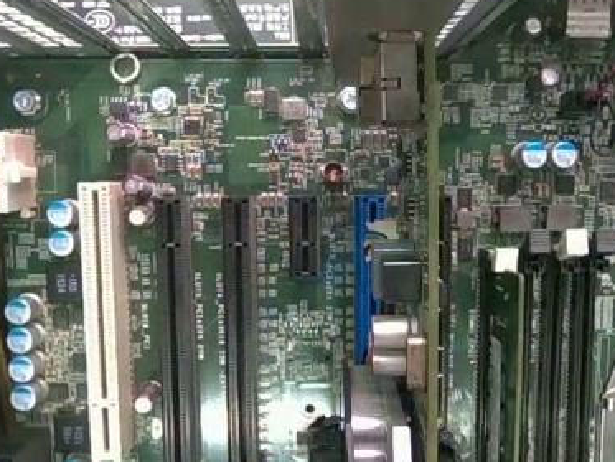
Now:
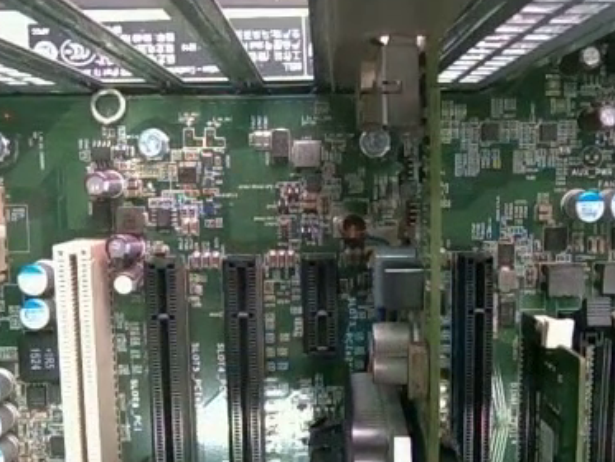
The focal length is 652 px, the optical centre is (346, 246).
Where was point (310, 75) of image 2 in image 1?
[296, 42]
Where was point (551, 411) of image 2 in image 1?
[500, 327]
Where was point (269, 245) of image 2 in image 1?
[261, 187]
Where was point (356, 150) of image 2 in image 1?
[336, 107]
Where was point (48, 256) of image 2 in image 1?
[73, 195]
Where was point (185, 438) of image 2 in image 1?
[188, 354]
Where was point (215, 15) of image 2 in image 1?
out of view
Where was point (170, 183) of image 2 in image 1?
[177, 134]
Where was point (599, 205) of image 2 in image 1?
[542, 153]
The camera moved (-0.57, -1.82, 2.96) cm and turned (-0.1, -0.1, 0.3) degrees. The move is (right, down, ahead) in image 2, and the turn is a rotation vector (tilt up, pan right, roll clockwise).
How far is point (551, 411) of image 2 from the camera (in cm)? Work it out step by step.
In image 1: (500, 327)
Lens distortion: small
With the camera's turn undone = (500, 327) rotated by (0.1, 0.1, -0.3) degrees = (502, 325)
Shift in y = 325 − 411 = -86 px
Pixels from centre = 325 − 246 = 79 px
Depth = (focal length × move down − pixels from centre × move ahead) / shift = (652 × (-1.82) − 79 × 2.96) / (-86) = (-1186.64 − 233.84) / (-86) = -1420.48 / (-86) = 16.5 cm
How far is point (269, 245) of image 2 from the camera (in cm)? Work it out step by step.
In image 1: (261, 187)
Lens distortion: small
With the camera's turn undone = (261, 187) rotated by (0.1, 0.1, -0.3) degrees = (262, 186)
Shift in y = 186 − 245 = -59 px
Pixels from centre = 186 − 246 = -60 px
Depth = (focal length × move down − pixels from centre × move ahead) / shift = (652 × (-1.82) − (-60) × 2.96) / (-59) = (-1186.64 − (-177.6)) / (-59) = -1009.04 / (-59) = 17.1 cm
